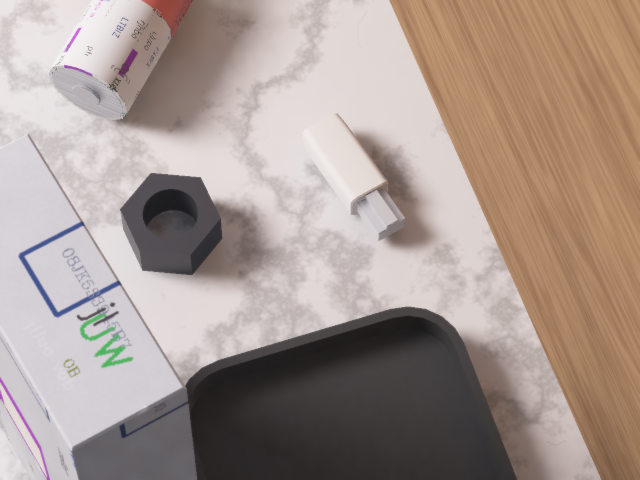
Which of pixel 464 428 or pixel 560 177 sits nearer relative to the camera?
pixel 560 177

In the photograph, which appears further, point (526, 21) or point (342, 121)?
point (342, 121)

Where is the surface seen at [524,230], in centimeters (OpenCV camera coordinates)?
(7.2, -0.3, 81.1)

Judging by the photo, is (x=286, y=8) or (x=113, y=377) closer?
(x=113, y=377)

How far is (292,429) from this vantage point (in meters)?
0.82

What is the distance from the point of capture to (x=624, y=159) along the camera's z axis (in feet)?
2.21

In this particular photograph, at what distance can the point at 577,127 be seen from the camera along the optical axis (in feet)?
2.33

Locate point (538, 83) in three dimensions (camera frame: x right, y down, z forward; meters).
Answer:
(0.069, -0.050, 0.736)

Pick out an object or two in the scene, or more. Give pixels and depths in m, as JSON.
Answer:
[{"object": "nut", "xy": [164, 199], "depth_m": 0.854}, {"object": "battery", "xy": [114, 53], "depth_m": 0.856}]

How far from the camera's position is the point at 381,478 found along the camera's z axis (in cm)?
81.3

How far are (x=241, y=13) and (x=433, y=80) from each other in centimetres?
8.3

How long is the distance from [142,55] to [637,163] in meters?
0.26

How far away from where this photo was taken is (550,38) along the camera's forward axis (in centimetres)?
70.7

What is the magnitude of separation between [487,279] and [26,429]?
0.647 ft

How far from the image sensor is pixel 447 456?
81.7cm

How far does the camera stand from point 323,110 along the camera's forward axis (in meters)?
0.88

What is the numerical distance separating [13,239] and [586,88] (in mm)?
175

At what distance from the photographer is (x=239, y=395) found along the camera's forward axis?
826mm
